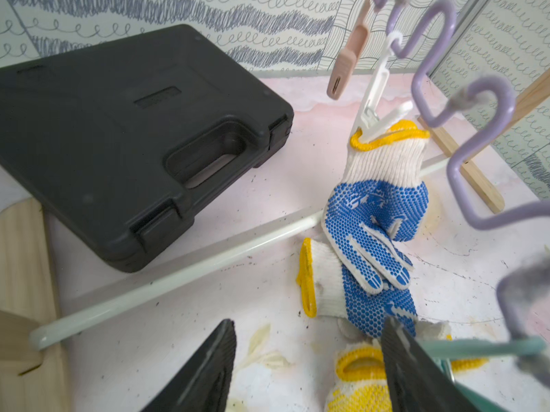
Could you tell me how far to the left or right the white peg at column 372, row 93 is from the fingers? Answer: 0.046 meters right
Question for the scene: gripper goes 0.2 meters ahead in its facing direction — is the white peg at column 372, row 93 still beyond it? Answer: nope
